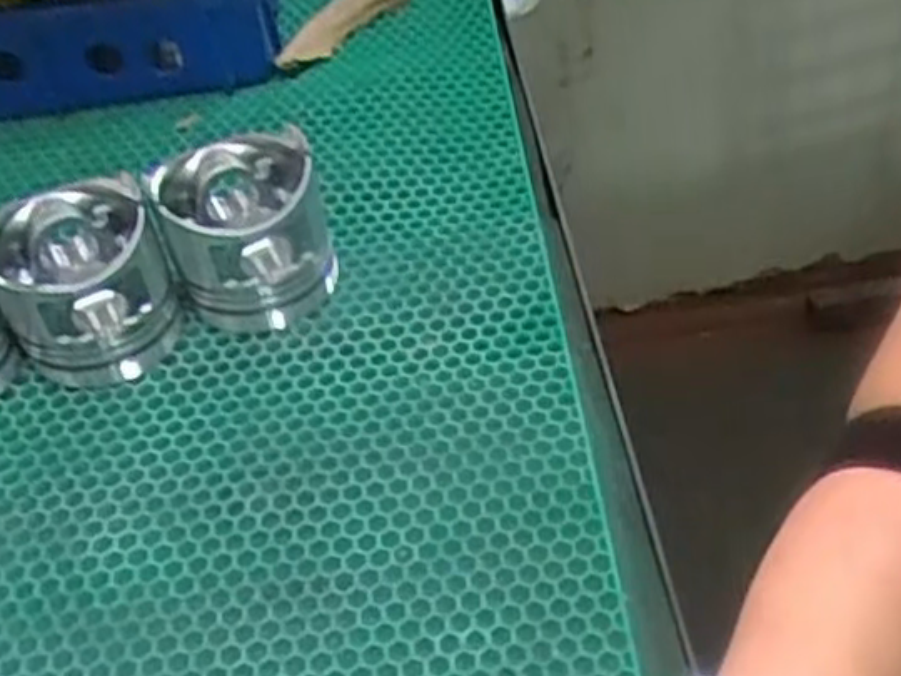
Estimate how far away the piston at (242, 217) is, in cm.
68.3
